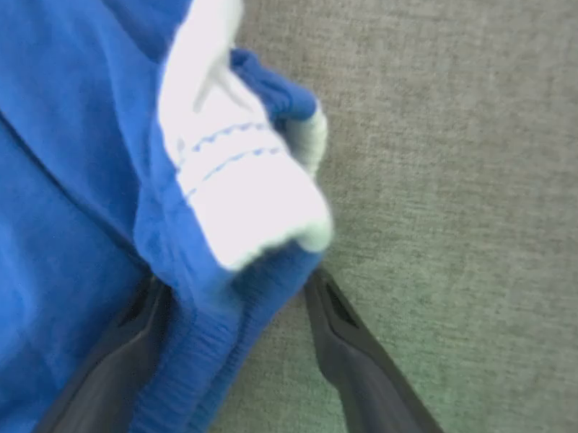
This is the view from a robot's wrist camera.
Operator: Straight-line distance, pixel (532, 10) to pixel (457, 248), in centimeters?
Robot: Close to 6.6 cm.
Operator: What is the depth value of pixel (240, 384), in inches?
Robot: I'd say 3.8 in.
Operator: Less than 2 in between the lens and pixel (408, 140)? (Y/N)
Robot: N
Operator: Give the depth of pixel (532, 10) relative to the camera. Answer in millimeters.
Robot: Maybe 102 mm.
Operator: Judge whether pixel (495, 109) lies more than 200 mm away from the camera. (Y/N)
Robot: N
